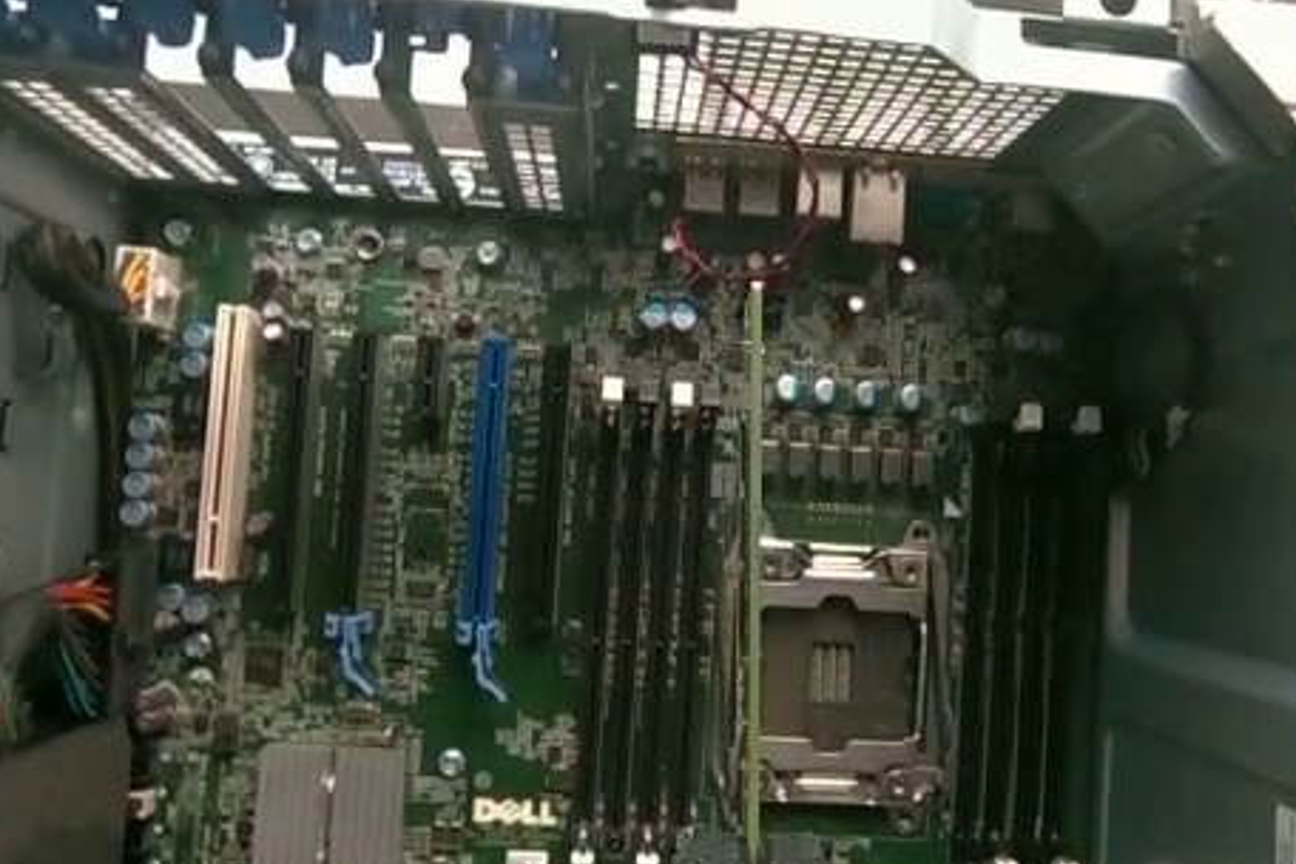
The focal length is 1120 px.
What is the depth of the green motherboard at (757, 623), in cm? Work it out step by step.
Actual size ~ 30.4 cm
Opposite edges: (157, 628), (1095, 621)
Size in the image = sqrt((1095 - 157)**2 + (628 - 621)**2) = 938 px
Depth = focal length * actual size / size in the image = 1120 * 30.4 / 938 = 36.3 cm
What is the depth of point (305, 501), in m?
0.356
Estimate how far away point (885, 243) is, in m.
0.357
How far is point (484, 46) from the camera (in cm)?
25.9
